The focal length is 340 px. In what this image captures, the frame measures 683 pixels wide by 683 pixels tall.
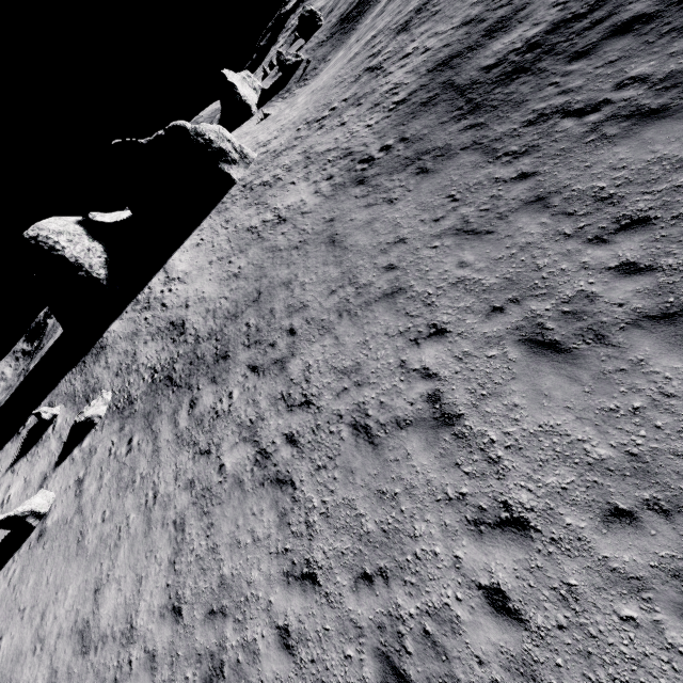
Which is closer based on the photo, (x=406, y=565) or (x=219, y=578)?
(x=406, y=565)

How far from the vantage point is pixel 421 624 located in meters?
5.23

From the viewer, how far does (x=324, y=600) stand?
636cm

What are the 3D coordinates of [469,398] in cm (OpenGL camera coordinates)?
(250, -112, -668)

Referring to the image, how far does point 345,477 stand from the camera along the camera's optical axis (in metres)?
7.54

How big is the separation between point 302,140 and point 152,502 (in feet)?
76.5

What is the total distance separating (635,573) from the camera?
4145 millimetres

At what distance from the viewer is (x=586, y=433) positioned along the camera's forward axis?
5.18 m

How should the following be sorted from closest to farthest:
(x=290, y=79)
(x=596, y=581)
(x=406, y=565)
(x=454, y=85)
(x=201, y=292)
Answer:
(x=596, y=581) < (x=406, y=565) < (x=454, y=85) < (x=201, y=292) < (x=290, y=79)

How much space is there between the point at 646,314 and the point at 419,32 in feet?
73.8

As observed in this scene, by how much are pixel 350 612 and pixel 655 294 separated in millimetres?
7411

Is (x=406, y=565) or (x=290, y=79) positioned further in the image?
(x=290, y=79)

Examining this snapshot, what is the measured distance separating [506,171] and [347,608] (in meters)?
10.9

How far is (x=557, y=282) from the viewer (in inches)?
266

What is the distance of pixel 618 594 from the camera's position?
414 cm

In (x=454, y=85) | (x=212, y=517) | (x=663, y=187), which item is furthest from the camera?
(x=454, y=85)

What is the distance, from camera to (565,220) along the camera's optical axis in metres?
7.35

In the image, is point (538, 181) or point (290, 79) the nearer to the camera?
point (538, 181)

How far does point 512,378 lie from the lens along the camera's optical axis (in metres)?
6.35

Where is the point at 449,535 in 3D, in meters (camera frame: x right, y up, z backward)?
(1.79, -3.20, -5.64)

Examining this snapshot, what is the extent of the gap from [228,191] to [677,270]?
94.3 feet

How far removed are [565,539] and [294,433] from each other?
632cm

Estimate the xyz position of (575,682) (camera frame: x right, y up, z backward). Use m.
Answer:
(2.74, -3.99, -3.99)
